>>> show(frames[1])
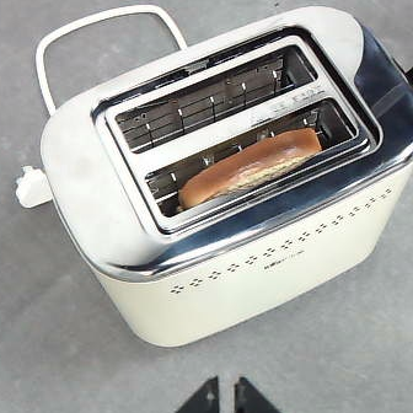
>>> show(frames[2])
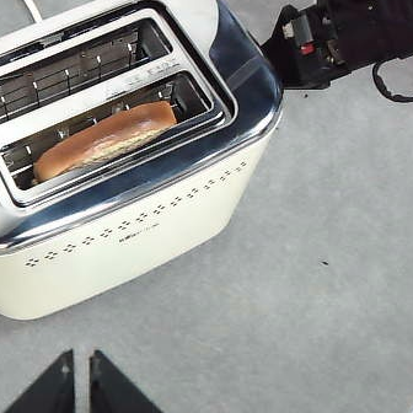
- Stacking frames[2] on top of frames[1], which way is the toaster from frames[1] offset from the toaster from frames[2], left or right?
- Right.
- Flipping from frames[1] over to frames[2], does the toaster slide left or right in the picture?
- Left.
